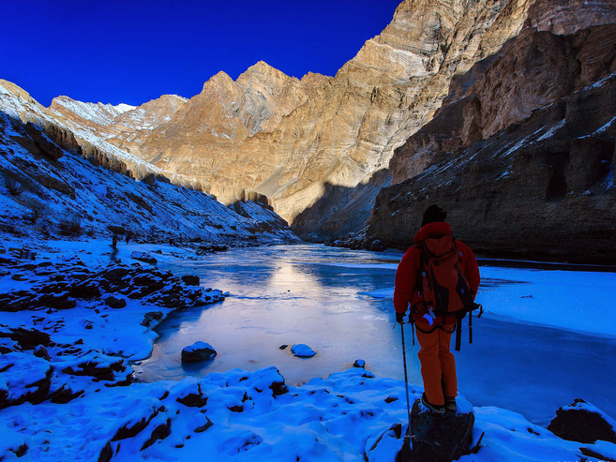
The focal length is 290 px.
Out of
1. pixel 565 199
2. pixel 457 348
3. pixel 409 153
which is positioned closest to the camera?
pixel 457 348

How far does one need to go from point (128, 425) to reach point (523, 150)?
77.2 feet

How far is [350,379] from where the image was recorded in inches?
164

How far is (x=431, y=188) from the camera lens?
27975mm

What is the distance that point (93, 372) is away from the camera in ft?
12.1

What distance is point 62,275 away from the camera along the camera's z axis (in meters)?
8.38

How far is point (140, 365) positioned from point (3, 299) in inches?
173

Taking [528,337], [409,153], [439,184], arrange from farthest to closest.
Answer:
[409,153] → [439,184] → [528,337]

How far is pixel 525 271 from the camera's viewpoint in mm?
14837

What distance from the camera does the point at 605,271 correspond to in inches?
512

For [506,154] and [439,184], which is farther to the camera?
[439,184]

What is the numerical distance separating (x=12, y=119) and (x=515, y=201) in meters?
48.4

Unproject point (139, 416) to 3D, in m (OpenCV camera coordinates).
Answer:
(-1.53, 1.69, 2.67)

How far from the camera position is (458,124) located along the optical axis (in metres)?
42.5

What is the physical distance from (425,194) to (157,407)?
29.1 m

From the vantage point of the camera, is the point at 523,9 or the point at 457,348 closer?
the point at 457,348

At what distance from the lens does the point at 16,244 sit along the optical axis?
12.9m

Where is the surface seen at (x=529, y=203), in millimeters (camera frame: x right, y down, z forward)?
(13677, -1673, 17583)

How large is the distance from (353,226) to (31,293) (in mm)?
60244

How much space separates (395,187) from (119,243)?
29.5m

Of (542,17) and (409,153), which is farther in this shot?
(409,153)

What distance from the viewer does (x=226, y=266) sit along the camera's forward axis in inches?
860

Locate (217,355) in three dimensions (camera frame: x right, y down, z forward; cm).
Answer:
(-164, 229, 534)
